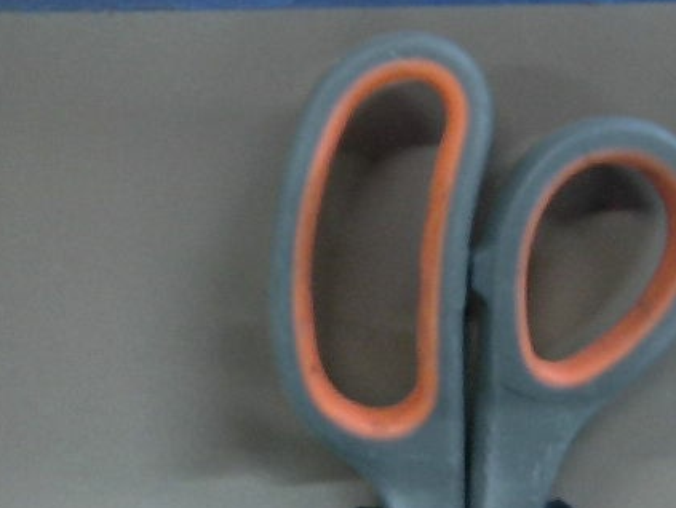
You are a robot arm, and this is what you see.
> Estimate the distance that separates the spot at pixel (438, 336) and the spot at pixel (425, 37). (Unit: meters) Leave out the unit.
0.053
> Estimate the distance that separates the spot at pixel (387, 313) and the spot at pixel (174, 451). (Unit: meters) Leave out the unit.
0.049
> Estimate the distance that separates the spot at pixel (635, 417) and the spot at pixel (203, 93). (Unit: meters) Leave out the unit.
0.104
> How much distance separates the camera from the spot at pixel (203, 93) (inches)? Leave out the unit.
5.4
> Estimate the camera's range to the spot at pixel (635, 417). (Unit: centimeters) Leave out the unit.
14.3
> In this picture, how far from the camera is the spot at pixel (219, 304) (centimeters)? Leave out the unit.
14.2
